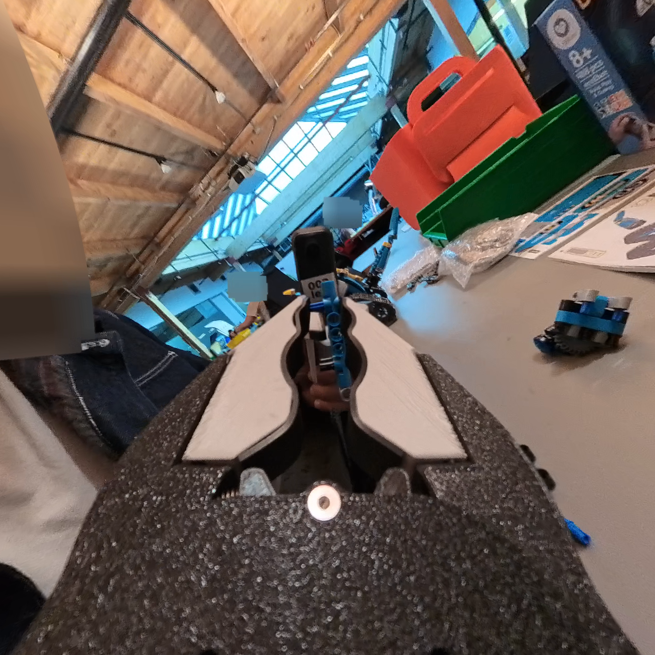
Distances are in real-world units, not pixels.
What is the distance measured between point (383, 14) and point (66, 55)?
150.13 inches

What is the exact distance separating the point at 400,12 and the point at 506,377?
6305mm

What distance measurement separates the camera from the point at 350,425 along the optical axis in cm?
7.6

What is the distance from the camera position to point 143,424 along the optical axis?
0.880 ft

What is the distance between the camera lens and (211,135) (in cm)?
434.4

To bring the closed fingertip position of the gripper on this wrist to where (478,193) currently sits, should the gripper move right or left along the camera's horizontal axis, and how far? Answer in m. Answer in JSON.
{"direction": "right", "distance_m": 0.255}

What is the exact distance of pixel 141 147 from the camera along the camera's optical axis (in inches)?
144.82

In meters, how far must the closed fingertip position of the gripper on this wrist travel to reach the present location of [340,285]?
0.386

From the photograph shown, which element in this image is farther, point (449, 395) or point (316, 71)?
point (316, 71)

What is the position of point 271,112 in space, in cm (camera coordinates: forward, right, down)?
(449.9, -91.9, -352.7)

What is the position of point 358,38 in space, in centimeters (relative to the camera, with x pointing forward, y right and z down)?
(392.7, 43.6, -413.2)

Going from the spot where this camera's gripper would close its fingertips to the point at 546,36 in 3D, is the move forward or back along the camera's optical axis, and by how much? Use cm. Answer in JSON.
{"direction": "forward", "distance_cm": 21.3}

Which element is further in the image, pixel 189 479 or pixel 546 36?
pixel 546 36

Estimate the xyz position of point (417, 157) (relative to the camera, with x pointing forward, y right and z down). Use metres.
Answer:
(0.656, 0.214, -0.405)

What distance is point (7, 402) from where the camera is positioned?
0.716 ft

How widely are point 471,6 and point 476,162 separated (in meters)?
6.256

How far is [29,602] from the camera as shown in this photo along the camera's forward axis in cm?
16.8

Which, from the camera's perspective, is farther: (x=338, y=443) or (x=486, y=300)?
(x=486, y=300)

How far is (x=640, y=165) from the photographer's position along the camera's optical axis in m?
0.354

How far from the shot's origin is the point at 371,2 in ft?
12.063

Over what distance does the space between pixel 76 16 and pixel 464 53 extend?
448.4cm

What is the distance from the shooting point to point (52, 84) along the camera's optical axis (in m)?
2.328

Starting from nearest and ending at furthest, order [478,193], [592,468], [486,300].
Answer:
[592,468]
[486,300]
[478,193]

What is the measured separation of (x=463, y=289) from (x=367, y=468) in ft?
1.326

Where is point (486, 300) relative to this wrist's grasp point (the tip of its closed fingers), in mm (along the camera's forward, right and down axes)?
(195, 202, -20)

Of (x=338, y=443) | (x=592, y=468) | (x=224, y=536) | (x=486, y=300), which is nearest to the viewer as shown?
(x=224, y=536)

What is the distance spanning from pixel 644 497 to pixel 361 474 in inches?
6.95
